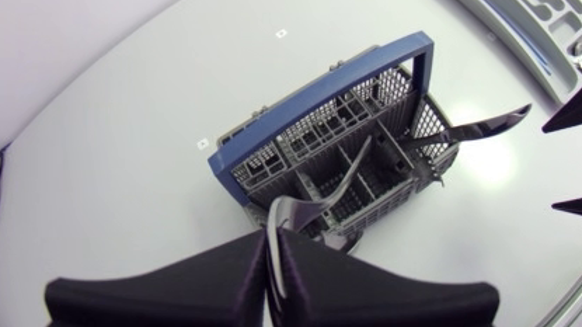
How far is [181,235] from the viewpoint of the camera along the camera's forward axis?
1.455 feet

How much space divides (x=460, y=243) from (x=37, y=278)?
764 mm

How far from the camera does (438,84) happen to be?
17.21 inches

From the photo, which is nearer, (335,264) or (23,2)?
(335,264)

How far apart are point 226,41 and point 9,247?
70.3cm

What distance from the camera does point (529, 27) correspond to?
0.409 m

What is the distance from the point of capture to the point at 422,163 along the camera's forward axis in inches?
12.95

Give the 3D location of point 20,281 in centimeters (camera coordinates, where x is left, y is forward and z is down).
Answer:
(59.7, 48.1, 27.5)

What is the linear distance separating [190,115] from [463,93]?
44.1cm

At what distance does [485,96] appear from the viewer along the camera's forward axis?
415 mm

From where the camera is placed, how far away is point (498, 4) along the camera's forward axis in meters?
0.448

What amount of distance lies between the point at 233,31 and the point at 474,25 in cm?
44.5

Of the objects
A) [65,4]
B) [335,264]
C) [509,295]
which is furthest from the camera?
[65,4]

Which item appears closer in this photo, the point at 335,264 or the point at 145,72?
the point at 335,264

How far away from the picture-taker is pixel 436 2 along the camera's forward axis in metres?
0.487

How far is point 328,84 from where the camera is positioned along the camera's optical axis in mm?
224

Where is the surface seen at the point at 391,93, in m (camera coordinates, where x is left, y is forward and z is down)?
(-0.114, 0.340, -0.078)

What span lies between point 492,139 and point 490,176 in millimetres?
55

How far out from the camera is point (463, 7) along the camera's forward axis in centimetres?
47.3

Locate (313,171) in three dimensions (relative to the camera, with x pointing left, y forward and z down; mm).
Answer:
(-25, 354, 9)

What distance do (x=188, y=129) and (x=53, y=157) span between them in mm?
361

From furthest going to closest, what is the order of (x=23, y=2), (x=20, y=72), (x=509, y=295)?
(x=20, y=72) → (x=23, y=2) → (x=509, y=295)

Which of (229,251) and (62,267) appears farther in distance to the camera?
(62,267)
